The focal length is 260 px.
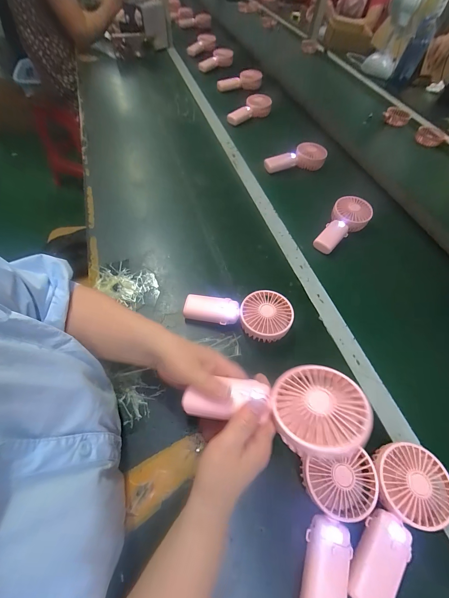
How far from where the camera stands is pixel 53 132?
1.49m

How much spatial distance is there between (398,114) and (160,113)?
87.6 centimetres

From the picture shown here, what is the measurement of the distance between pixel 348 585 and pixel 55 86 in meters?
1.87

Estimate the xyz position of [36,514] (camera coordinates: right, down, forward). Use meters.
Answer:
(-0.135, 0.155, 0.187)

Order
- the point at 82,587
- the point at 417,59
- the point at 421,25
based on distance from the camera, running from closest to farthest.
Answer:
1. the point at 82,587
2. the point at 421,25
3. the point at 417,59

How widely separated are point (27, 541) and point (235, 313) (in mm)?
339

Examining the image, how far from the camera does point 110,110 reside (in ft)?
3.76

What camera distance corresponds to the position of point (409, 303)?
603 millimetres

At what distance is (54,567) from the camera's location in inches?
6.96

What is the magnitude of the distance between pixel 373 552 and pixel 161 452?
270 mm

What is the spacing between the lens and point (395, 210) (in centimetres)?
69.3

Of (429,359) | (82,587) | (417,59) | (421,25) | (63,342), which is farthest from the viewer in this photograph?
(417,59)

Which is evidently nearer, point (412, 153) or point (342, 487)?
point (342, 487)

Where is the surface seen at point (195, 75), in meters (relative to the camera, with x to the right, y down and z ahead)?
(-0.123, -0.950, 1.110)

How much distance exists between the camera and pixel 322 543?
0.29 meters

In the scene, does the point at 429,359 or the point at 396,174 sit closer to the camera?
the point at 429,359

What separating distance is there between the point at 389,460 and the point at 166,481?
0.933 feet

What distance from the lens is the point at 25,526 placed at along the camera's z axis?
178 mm

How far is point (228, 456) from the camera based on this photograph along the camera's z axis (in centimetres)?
24.1

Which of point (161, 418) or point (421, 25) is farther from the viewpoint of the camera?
point (421, 25)

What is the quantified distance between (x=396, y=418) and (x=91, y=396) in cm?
43.2

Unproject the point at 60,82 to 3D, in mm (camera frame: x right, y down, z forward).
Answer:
(-750, -990, 1192)

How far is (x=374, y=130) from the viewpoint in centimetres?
98.4
